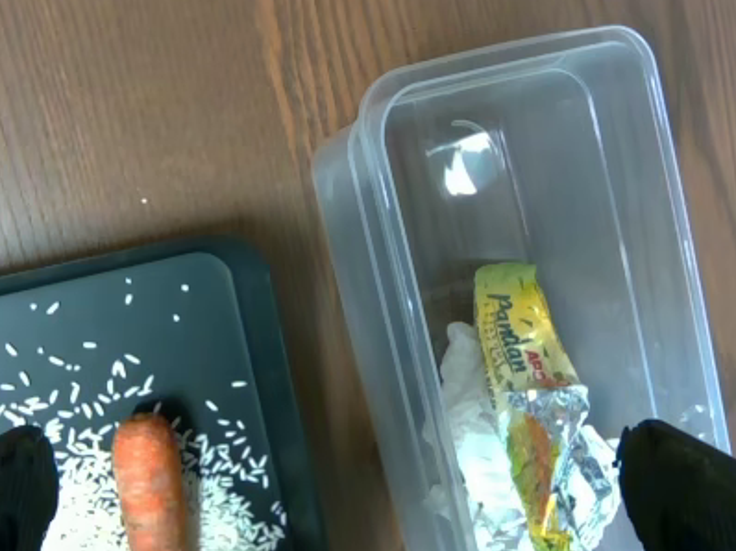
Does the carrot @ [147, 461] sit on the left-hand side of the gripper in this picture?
yes
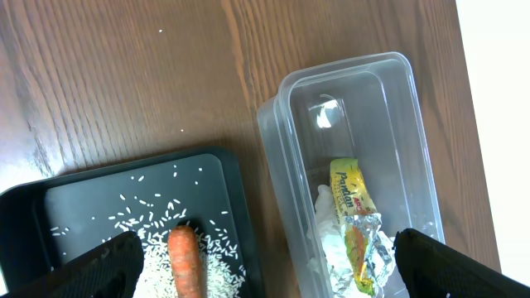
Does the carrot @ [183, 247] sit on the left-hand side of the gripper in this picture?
yes
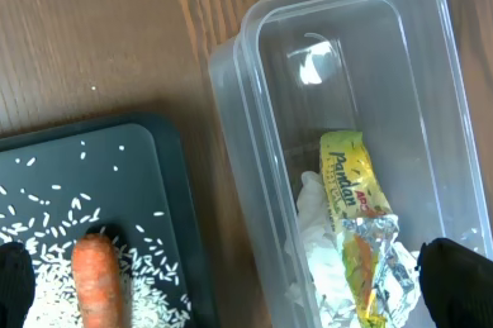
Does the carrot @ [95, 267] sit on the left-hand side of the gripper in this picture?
yes
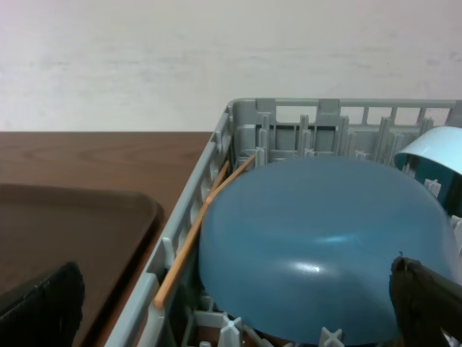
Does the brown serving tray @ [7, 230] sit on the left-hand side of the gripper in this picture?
yes
